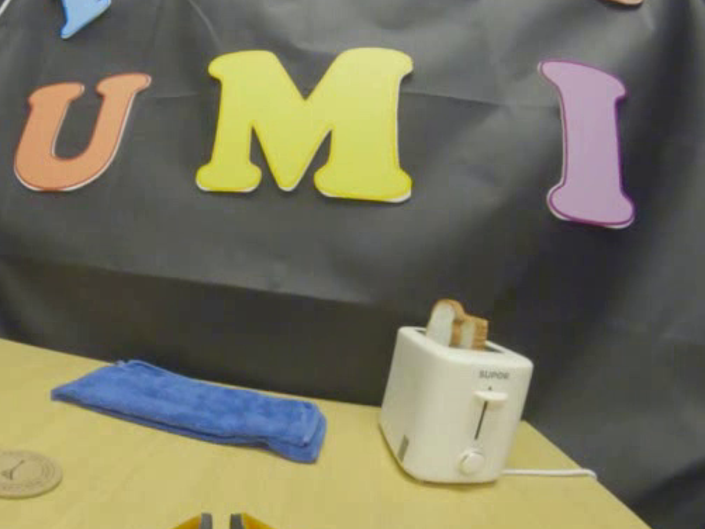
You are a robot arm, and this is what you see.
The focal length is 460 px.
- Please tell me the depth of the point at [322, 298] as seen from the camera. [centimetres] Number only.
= 67.6
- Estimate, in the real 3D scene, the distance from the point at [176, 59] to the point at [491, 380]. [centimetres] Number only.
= 84.6
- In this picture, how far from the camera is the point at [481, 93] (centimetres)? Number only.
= 66.7
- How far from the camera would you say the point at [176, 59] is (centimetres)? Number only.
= 77.4
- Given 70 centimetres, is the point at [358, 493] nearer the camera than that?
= yep
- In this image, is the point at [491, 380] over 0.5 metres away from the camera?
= nope
